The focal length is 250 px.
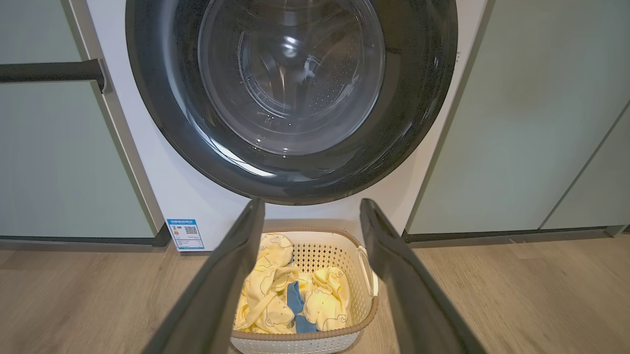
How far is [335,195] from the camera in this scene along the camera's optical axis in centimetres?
47.6

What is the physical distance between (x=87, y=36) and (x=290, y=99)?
326 millimetres

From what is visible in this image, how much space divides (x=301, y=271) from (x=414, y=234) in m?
0.31

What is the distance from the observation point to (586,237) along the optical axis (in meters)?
0.79

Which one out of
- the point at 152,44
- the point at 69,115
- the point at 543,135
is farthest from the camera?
the point at 543,135

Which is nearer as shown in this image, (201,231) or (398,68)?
(398,68)

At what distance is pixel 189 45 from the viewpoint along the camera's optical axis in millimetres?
360

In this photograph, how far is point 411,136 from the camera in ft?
1.34

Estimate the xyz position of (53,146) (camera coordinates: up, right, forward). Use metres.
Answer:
(0.058, -0.495, 0.438)

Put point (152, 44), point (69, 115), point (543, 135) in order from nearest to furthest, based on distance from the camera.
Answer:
point (152, 44), point (69, 115), point (543, 135)

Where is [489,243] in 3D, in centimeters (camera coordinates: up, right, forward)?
(-20.4, 53.7, 74.7)

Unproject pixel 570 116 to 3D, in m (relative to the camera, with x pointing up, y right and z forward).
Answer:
(0.125, 0.530, 0.480)

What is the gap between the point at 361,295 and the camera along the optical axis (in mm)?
474

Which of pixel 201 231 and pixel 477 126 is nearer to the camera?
pixel 477 126

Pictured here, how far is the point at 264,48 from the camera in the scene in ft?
1.27

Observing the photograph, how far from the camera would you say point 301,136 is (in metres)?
0.46

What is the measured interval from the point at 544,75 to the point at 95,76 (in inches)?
30.57

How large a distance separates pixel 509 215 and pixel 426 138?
1.265 ft

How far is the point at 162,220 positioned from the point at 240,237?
640 millimetres

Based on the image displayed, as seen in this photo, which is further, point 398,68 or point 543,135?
point 543,135

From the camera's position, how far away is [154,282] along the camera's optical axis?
0.60 metres

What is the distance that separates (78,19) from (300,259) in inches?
23.64

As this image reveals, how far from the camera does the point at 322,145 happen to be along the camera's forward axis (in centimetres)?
45.9
